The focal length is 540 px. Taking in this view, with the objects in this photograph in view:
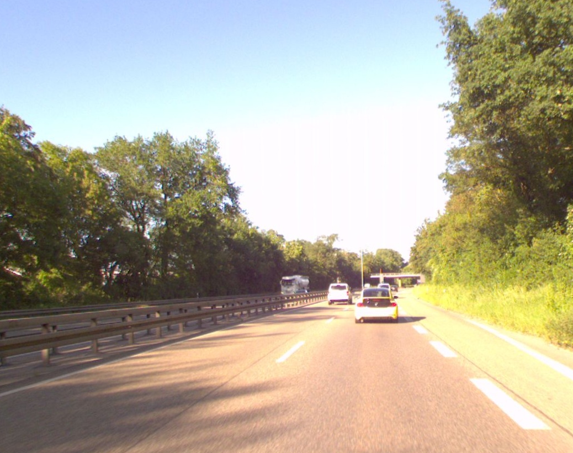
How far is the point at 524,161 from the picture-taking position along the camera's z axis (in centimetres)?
2392

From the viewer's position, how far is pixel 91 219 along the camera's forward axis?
160ft

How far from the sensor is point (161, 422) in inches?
237

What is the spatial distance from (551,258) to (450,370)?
64.3ft

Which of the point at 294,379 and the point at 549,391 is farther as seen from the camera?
the point at 294,379

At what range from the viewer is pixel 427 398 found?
22.4 feet

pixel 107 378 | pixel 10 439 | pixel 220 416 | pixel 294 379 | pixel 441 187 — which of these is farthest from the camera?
pixel 441 187

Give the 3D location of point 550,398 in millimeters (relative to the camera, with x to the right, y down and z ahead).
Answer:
(3523, 2244, 6522)

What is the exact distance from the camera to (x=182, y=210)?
193 ft

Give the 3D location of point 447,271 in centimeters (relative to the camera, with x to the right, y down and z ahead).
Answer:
(1781, 485, 5631)

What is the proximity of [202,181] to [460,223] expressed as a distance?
104 feet

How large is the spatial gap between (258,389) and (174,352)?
5267 mm

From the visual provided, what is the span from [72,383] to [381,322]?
13.9 m

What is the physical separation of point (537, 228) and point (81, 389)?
1017 inches

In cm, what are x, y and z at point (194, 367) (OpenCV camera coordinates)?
(-171, 269, 1035)

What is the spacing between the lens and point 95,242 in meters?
47.0

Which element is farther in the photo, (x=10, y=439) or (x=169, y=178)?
(x=169, y=178)

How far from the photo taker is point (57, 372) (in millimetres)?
10165

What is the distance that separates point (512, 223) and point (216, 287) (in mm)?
49833

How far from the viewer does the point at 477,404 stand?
6.39 meters

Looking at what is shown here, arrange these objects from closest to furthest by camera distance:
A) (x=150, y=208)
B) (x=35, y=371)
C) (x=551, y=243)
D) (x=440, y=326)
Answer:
1. (x=35, y=371)
2. (x=440, y=326)
3. (x=551, y=243)
4. (x=150, y=208)

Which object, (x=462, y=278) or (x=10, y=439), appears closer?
(x=10, y=439)

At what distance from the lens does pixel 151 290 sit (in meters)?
56.9
